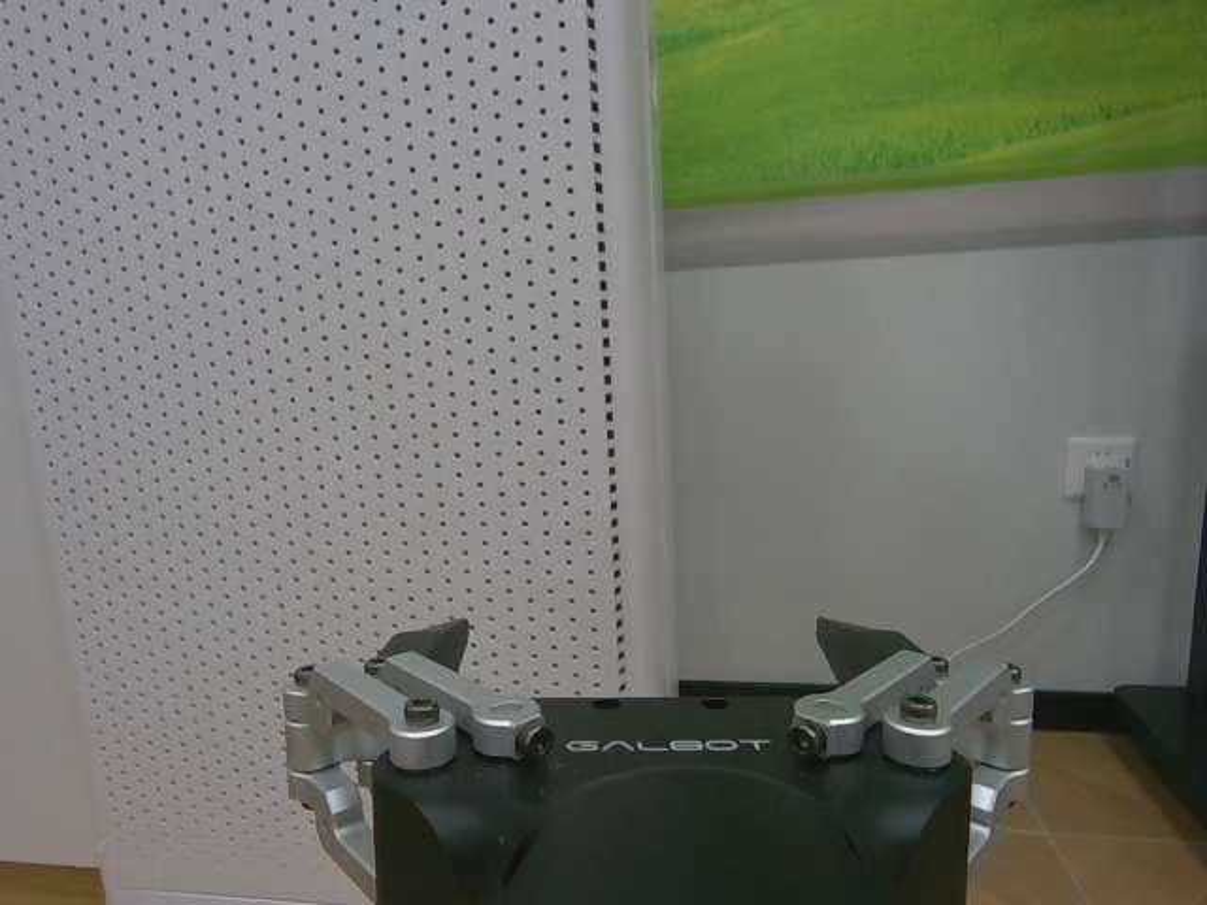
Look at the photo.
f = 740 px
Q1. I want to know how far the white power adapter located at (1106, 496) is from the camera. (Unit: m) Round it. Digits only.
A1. 0.98

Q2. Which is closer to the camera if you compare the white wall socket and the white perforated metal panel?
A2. white perforated metal panel

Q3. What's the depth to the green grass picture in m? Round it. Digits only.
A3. 0.99

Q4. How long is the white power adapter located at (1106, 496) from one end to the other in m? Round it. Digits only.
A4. 0.09

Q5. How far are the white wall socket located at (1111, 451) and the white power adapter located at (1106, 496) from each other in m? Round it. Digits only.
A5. 0.06

